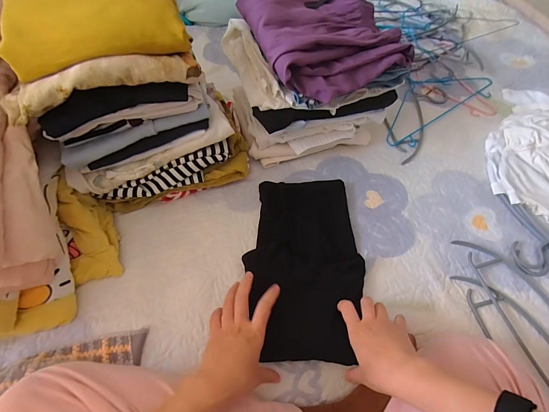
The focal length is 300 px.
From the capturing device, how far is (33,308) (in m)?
0.445

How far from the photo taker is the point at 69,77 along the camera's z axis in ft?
1.308

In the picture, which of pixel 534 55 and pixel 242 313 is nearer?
pixel 242 313

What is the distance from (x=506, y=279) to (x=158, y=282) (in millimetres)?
599

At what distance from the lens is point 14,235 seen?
398mm

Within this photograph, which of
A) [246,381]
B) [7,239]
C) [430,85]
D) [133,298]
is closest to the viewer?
[246,381]

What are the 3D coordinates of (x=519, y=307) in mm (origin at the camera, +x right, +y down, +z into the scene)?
(412, 172, 477)

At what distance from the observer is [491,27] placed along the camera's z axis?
0.879 m

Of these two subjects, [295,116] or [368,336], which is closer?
[368,336]

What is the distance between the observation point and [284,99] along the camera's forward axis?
1.747ft

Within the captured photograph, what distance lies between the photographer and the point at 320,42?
48.4 centimetres

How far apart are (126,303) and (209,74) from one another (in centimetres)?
60.3

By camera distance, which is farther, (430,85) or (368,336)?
(430,85)

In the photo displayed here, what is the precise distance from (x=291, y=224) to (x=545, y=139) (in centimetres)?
55.6

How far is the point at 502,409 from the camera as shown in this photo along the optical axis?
24.9cm

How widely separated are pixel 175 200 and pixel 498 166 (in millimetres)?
679

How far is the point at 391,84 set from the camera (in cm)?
57.0

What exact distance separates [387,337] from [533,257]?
0.379 metres

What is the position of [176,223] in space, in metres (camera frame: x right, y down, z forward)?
(-0.182, 0.035, 0.571)

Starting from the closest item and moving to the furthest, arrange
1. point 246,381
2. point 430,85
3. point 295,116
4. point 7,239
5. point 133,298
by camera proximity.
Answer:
point 246,381 < point 7,239 < point 133,298 < point 295,116 < point 430,85

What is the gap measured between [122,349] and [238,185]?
0.342 meters

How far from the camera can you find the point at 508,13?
939 millimetres

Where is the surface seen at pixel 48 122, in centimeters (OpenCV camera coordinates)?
(-31.4, -11.5, 44.0)
